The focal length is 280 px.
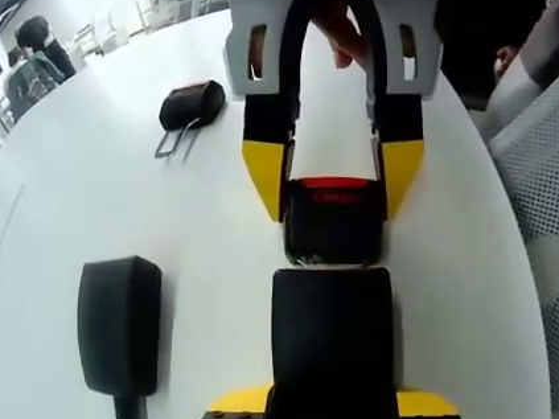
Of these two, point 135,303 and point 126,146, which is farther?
point 126,146

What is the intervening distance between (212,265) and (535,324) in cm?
19.6

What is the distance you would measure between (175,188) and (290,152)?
0.09 m

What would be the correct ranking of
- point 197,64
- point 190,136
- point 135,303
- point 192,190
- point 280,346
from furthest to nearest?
point 197,64 → point 190,136 → point 192,190 → point 135,303 → point 280,346

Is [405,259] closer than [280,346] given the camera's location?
No

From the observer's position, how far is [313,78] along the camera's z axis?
0.24 m

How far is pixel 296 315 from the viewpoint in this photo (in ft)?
0.33

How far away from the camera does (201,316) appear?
0.14 meters

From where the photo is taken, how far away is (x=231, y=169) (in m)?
0.19

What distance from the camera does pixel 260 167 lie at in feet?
0.46

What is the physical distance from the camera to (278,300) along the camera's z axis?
4.17 inches

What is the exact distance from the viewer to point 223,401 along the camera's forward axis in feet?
0.27

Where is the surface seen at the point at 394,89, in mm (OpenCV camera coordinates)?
(48, -56, 110)

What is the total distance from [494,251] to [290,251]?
0.12 m

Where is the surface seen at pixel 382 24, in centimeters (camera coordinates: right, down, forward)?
(3.9, -8.2, 9.6)

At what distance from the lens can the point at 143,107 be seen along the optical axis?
26.1 centimetres

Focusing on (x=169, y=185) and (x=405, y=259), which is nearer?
(x=405, y=259)

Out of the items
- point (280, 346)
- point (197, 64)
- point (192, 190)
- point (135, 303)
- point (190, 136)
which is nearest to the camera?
point (280, 346)

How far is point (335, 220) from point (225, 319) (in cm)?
7.5

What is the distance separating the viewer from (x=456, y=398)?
9.3cm

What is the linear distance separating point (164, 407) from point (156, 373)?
19mm

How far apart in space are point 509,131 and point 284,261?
0.20 m

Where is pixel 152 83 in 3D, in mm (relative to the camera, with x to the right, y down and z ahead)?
(-157, -154, 289)
